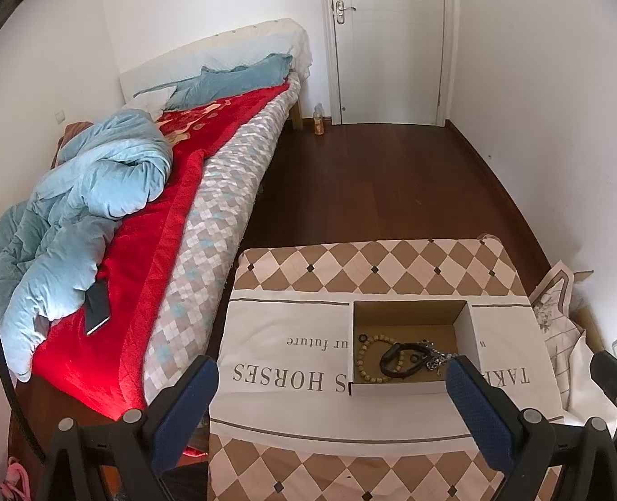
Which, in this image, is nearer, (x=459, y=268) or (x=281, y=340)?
(x=281, y=340)

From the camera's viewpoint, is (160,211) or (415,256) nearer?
(415,256)

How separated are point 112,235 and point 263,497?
718 millimetres

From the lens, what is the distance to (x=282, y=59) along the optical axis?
154.9 cm

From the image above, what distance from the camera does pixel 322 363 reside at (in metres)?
0.395

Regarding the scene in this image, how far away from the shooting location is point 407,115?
1.968 metres

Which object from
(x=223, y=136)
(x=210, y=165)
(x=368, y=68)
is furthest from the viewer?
(x=368, y=68)

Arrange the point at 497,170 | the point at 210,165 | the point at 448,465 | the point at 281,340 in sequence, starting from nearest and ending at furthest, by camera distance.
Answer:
the point at 448,465 → the point at 281,340 → the point at 210,165 → the point at 497,170

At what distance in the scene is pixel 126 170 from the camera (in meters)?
0.598

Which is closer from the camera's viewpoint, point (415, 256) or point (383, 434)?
point (383, 434)

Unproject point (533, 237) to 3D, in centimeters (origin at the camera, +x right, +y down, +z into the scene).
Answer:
(104.1, -9.1, 97.1)

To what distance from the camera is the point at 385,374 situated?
36.1cm

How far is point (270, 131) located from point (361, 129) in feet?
3.836

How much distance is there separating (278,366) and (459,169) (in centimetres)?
165.0

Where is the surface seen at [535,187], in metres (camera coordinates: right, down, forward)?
(1.032, -0.324, 0.934)

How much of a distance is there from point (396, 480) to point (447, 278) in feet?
1.183

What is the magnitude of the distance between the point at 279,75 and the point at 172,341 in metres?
1.630

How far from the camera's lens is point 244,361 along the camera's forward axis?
0.411m

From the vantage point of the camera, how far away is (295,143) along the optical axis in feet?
6.328

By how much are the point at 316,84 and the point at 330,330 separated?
2008 millimetres

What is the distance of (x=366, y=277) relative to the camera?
1.625 ft

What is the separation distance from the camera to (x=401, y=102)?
6.208 feet

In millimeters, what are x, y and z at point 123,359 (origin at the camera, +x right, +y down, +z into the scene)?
(-328, 178, 373)
